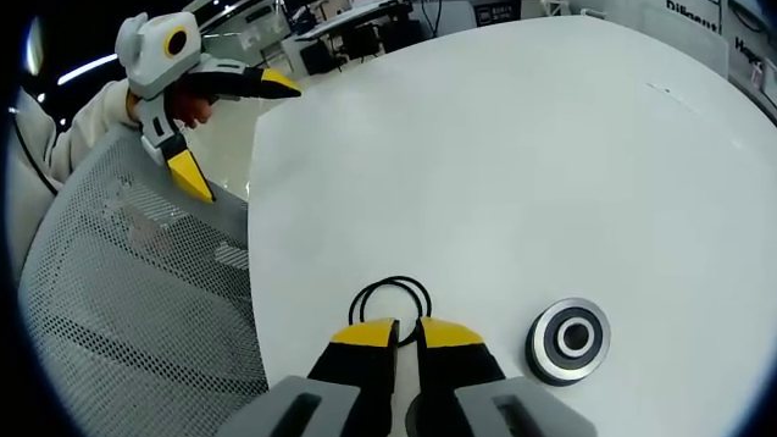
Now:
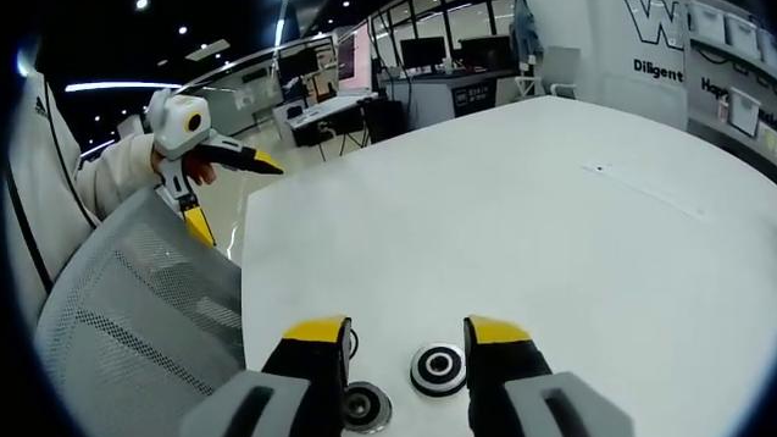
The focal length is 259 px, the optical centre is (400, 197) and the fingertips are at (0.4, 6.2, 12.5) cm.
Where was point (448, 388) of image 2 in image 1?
[579, 375]
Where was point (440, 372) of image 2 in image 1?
[576, 351]
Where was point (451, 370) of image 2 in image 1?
[590, 348]
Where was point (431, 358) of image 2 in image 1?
[564, 326]
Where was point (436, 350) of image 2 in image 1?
[571, 314]
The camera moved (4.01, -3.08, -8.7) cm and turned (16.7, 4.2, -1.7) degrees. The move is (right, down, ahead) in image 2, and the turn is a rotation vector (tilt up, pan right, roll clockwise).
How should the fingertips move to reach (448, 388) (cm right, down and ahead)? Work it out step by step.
Same point in image 1: (579, 375)
Lens distortion: too large to triangulate
Depth ≈ 14.0 cm
Right of the camera ≈ 3.3 cm
Down from the camera ≈ 13.1 cm
Offset = (right, down, depth) - fingertips = (3.3, 13.1, 14.0) - (0.4, 6.2, 12.5) = (2.9, 6.9, 1.5) cm
Between the fingers? no
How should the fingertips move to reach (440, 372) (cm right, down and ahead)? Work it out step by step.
Same point in image 1: (576, 351)
Lens distortion: too large to triangulate
Depth ≈ 14.8 cm
Right of the camera ≈ 2.8 cm
Down from the camera ≈ 12.2 cm
Offset = (right, down, depth) - fingertips = (2.8, 12.2, 14.8) - (0.4, 6.2, 12.5) = (2.4, 6.0, 2.3) cm
Between the fingers? no
